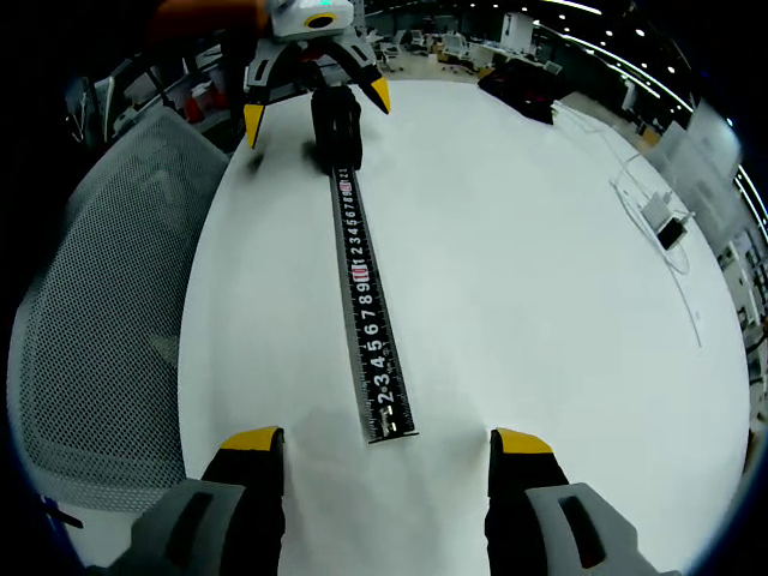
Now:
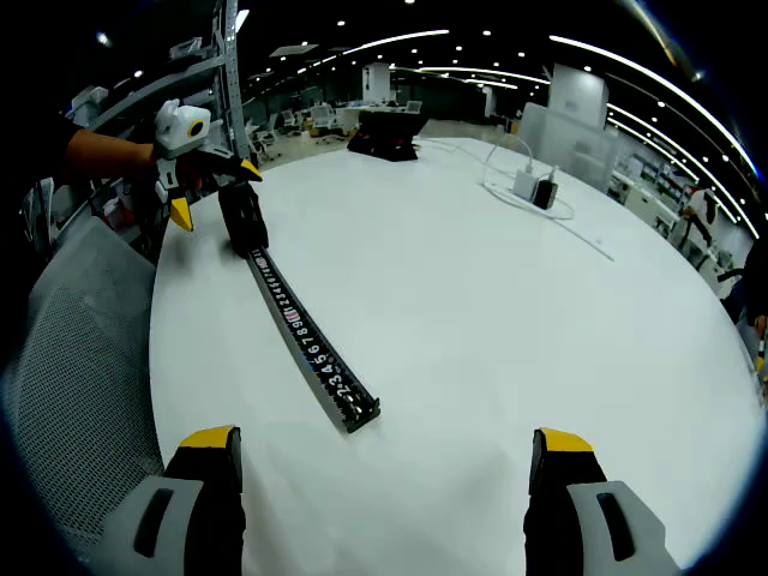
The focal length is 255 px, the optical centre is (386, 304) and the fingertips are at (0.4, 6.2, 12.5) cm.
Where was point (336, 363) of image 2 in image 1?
[390, 359]
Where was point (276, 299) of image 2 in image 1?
[348, 243]
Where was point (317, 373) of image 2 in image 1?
[364, 365]
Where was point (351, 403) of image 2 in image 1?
[386, 417]
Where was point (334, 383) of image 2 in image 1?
[379, 383]
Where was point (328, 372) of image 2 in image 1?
[377, 366]
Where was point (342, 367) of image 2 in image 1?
[395, 369]
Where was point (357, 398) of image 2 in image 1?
[396, 414]
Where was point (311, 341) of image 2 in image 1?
[371, 317]
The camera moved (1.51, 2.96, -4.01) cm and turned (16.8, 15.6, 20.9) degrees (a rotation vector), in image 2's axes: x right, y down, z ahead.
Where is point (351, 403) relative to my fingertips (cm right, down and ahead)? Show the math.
Same point in image 1: (386, 417)
Lens distortion: small
Without the rotation = (386, 417) rotated by (-16.8, -15.6, -20.9) degrees = (375, 529)
Parallax in y = 529 - 403 = 126 px
Pixels from centre = 529 - 304 = 225 px
Depth = (focal length × move down - pixels from centre × move ahead) / parallax = (255 × 2.96 - 225 × (-4.01)) / 126 = (754.8 - (-902.25)) / 126 = 1657.05 / 126 = 13.2 cm
Right of the camera ≈ -1.9 cm
Down from the camera ≈ 5.4 cm
Offset = (right, down, depth) - fingertips = (-1.9, 5.4, 13.2) - (0.4, 6.2, 12.5) = (-2.3, -0.8, 0.7) cm
Would the fingertips close on that exact spot? maybe
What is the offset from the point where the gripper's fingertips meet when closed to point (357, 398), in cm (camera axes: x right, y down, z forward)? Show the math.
Same point in image 1: (396, 414)
Lens distortion: small
Without the rotation = (396, 414) rotated by (-16.8, -15.6, -20.9) degrees = (384, 518)
Parallax in y = 518 - 398 = 120 px
Pixels from centre = 518 - 304 = 214 px
Depth = (focal length × move down - pixels from centre × move ahead) / parallax = (255 × 2.96 - 214 × (-4.01)) / 120 = (754.8 - (-858.14)) / 120 = 1612.94 / 120 = 13.4 cm
Right of the camera ≈ -1.6 cm
Down from the camera ≈ 5.2 cm
Offset = (right, down, depth) - fingertips = (-1.6, 5.2, 13.4) - (0.4, 6.2, 12.5) = (-2.0, -1.0, 0.9) cm
Would the fingertips close on that exact spot? maybe
